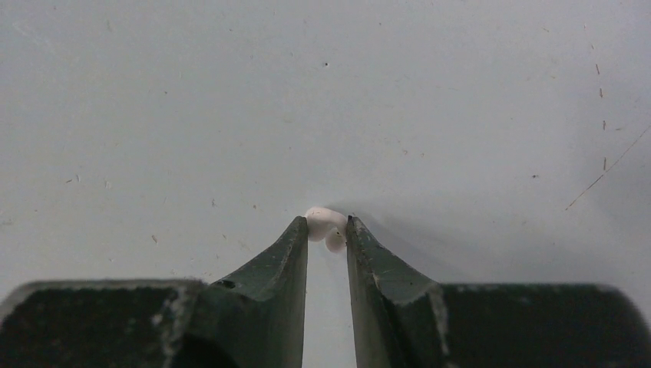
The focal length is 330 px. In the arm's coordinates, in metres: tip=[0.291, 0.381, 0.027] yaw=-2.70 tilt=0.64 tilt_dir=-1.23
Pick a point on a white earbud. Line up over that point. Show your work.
White earbud: pixel (326, 221)
Where the gripper would land: (325, 216)
Error right in the image ≈ 0.001 m
Error up in the image ≈ -0.004 m
Image right, in the arm's axes = (cos(yaw), sin(yaw)) = (cos(-2.70), sin(-2.70)) = (-0.904, -0.427)
Image up, in the arm's axes = (-sin(yaw), cos(yaw)) = (0.427, -0.904)
Move = error right · image right + error up · image up = 0.001 · (-0.904, -0.427) + (-0.004) · (0.427, -0.904) = (-0.003, 0.003) m
New position = tip + move = (0.291, 0.381) + (-0.003, 0.003) = (0.288, 0.384) m
Length of the move = √((-0.003)² + 0.003²) = 0.004 m
Lined up already (within 0.02 m)? 0.004 < 0.02, so yes
